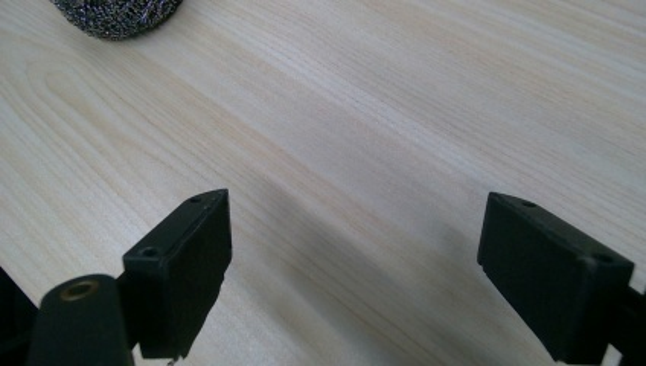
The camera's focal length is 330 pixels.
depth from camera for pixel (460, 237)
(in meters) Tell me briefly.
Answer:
Pixel (460, 237) has a depth from the camera of 0.115 meters.
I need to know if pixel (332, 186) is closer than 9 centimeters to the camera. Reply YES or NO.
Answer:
NO.
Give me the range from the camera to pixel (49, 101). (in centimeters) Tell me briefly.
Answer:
From the lens, pixel (49, 101) is about 15.5 centimeters away.
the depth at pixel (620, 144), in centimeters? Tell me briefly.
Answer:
From the lens, pixel (620, 144) is about 11.3 centimeters away.
